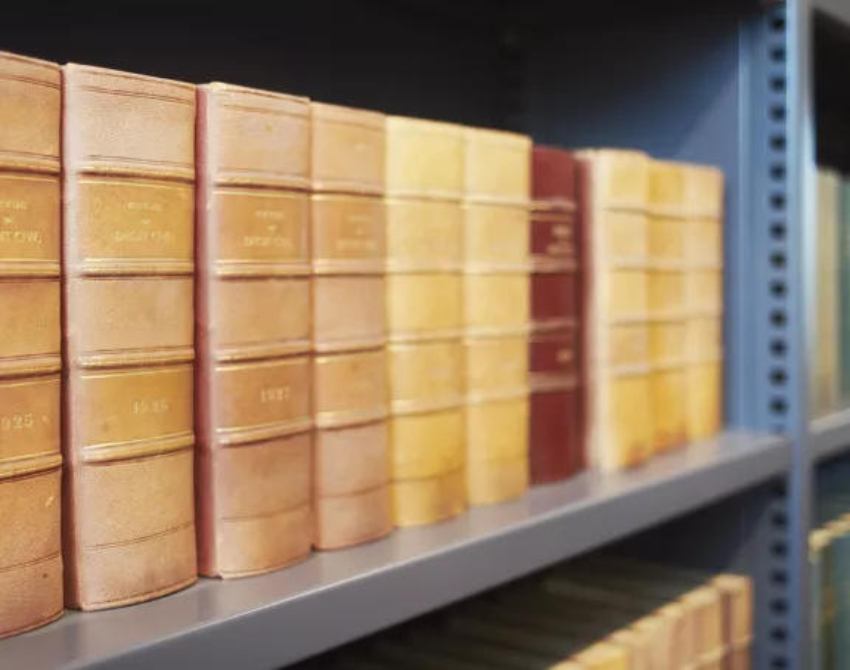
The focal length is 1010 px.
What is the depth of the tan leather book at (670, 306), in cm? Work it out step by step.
Opposite edges: (664, 162), (668, 449)
Actual size ≈ 28.2 cm
Apparent size = sqrt((668 - 664)^2 + (449 - 162)^2) = 287 px
Distance = focal length * actual size / apparent size = 1010 * 28.2 / 287 = 99.2 cm
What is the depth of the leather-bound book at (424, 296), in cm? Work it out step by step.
Opposite edges: (424, 121), (426, 524)
Actual size ≈ 29.2 cm
Apparent size = sqrt((426 - 424)^2 + (524 - 121)^2) = 403 px
Distance = focal length * actual size / apparent size = 1010 * 29.2 / 403 = 73.2 cm
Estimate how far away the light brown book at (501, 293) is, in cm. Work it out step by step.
Opposite edges: (497, 130), (497, 501)
Actual size ≈ 29.2 cm
Apparent size = 501 - 130 = 371 px
Distance = focal length * actual size / apparent size = 1010 * 29.2 / 371 = 79.5 cm
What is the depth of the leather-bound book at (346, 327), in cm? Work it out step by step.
Opposite edges: (346, 108), (355, 545)
Actual size ≈ 29.0 cm
Apparent size = sqrt((355 - 346)^2 + (545 - 108)^2) = 437 px
Distance = focal length * actual size / apparent size = 1010 * 29.0 / 437 = 67.0 cm
